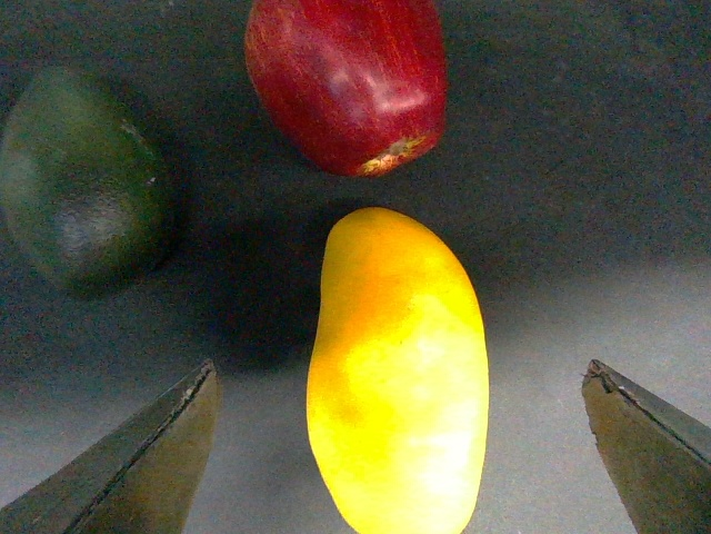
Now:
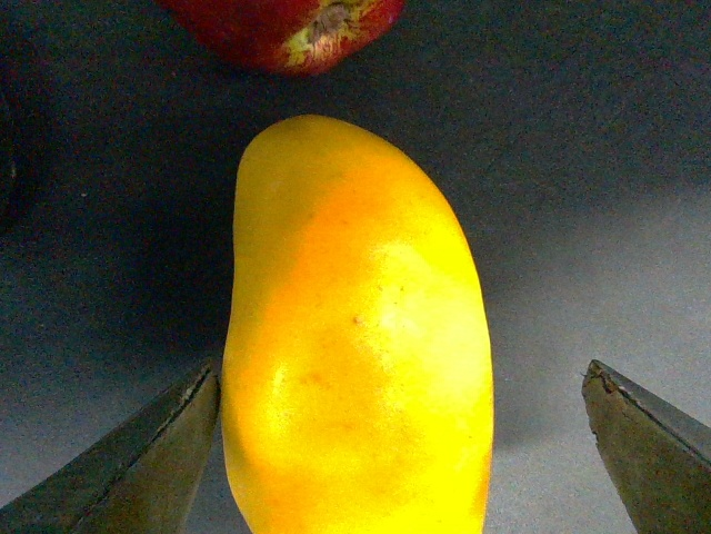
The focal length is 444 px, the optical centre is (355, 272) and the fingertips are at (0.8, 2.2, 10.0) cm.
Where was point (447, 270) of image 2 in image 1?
[460, 316]
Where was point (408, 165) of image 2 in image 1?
[439, 246]
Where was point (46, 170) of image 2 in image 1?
[186, 226]
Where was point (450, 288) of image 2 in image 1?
[462, 327]
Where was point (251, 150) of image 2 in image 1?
[336, 231]
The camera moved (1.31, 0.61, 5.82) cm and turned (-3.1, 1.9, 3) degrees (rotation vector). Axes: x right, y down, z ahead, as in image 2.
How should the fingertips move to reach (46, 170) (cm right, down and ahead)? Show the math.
Match in image 1: (186, 226)
Lens distortion: small
With the camera's turn undone = (186, 226) rotated by (3.1, -1.9, -3) degrees = (165, 210)
Disparity in x = 165 - 46 = 119 px
Pixels from centre = 165 - 355 = -190 px
Depth = (focal length * move right - pixels from centre * move ahead) / disparity = (444 * 1.31 - (-190) * 5.82) / 119 = (581.64 - (-1105.8)) / 119 = 1687.44 / 119 = 14.2 cm
Right of the camera = (x - centre x) * depth / focal length = (46 - 355) * 14.2 / 444 = -9.9 cm
Down from the camera = (y - centre y) * depth / focal length = (170 - 272) * 14.2 / 444 = -3.3 cm
From the fingertips = (right, down, depth) - fingertips = (-9.9, -3.3, 14.2) - (0.8, 2.2, 10.0) = (-10.7, -5.5, 4.2) cm
If I closed now, would that point be between the fingertips? no
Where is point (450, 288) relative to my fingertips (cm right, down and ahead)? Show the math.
Match in image 1: (462, 327)
Lens distortion: small
With the camera's turn undone = (462, 327) rotated by (3.1, -1.9, -3) degrees = (448, 297)
Disparity in y = 297 - 288 = 9 px, too small to triangulate
Depth ~ 8.5 cm
Right of the camera = (x - centre x) * depth / focal length = (450 - 355) * 8.5 / 444 = 1.8 cm
Down from the camera = (y - centre y) * depth / focal length = (288 - 272) * 8.5 / 444 = 0.3 cm
From the fingertips = (right, down, depth) - fingertips = (1.8, 0.3, 8.5) - (0.8, 2.2, 10.0) = (1.0, -1.9, -1.5) cm
If I closed now, would that point be between the fingertips? no
